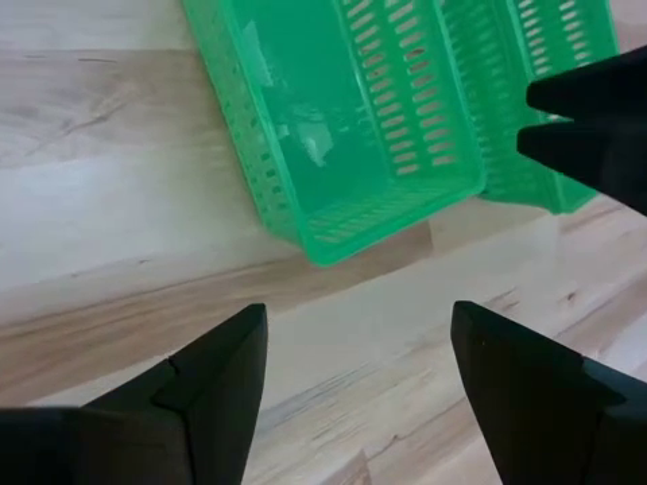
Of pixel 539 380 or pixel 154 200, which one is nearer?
pixel 539 380

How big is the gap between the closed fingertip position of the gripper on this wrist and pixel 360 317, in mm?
142

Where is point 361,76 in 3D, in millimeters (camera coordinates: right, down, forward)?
(22, -96, 252)

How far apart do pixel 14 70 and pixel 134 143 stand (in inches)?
1.93

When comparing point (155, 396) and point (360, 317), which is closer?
point (155, 396)

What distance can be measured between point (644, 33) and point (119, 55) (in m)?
0.536

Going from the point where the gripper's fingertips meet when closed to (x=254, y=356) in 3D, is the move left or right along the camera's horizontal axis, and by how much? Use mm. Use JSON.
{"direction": "left", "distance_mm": 23}

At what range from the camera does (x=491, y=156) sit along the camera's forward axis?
0.271 m

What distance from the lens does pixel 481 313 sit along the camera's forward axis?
9.6 cm

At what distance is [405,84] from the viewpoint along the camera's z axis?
236 mm

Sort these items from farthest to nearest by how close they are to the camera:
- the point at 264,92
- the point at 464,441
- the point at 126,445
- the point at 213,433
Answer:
the point at 464,441
the point at 264,92
the point at 213,433
the point at 126,445

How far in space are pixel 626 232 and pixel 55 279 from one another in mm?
481

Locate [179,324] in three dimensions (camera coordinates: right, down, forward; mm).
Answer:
(-65, 37, 195)

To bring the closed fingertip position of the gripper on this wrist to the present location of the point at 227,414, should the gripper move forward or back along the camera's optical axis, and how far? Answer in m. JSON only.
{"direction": "back", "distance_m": 0.035}

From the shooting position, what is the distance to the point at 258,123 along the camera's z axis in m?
0.161

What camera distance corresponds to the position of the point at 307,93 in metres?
0.235

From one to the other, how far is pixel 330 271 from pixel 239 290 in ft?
0.176

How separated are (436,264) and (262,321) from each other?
0.682 feet

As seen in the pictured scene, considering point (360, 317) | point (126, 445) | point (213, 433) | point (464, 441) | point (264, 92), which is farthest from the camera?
point (464, 441)

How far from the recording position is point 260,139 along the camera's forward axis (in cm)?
16.6

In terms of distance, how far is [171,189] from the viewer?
0.641 feet

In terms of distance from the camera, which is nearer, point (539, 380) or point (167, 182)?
point (539, 380)

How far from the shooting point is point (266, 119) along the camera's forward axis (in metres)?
0.157

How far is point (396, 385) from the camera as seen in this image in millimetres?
262

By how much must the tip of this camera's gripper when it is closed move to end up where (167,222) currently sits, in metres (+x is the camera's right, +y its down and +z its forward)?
(-0.079, -0.029, 0.085)

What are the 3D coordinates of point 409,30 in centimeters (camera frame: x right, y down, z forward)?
(4.4, -10.9, 22.4)

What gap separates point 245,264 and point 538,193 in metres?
0.173
